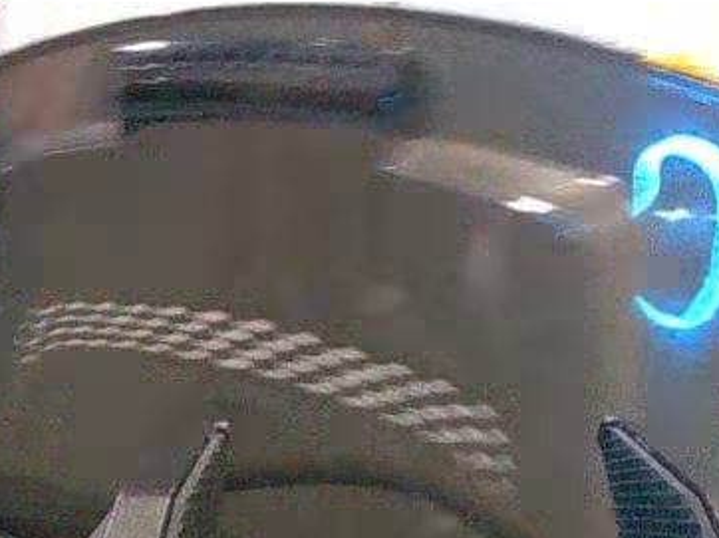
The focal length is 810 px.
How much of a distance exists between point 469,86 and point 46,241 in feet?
0.773

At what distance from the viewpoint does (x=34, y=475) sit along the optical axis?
40.7 centimetres

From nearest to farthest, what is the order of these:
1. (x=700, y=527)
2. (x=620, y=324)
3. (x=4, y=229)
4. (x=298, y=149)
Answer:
(x=700, y=527) < (x=620, y=324) < (x=298, y=149) < (x=4, y=229)

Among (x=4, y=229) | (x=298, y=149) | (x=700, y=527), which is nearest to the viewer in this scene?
(x=700, y=527)

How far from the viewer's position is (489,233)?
321mm

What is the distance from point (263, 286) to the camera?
364mm

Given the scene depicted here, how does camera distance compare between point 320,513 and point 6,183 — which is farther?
point 6,183

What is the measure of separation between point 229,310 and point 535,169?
0.491 ft

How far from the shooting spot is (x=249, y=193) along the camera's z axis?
0.369 meters

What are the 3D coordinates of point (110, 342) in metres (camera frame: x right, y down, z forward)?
(-0.125, 0.037, 0.398)

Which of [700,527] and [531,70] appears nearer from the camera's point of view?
[700,527]

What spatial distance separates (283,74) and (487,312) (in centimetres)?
14.0

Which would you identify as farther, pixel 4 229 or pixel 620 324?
pixel 4 229

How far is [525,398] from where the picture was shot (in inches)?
12.19

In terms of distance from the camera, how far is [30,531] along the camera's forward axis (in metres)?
0.403

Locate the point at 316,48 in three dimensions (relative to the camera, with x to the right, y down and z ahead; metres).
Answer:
(-0.019, -0.094, 0.357)

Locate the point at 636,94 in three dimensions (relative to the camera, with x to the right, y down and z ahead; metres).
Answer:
(0.103, -0.064, 0.309)

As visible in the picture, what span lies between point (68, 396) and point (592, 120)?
11.09 inches

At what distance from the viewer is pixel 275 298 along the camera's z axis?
36.1cm

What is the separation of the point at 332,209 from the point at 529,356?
0.343 feet

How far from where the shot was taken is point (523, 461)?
1.009 ft

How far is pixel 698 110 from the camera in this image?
0.988ft

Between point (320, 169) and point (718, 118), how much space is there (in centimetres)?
15.5
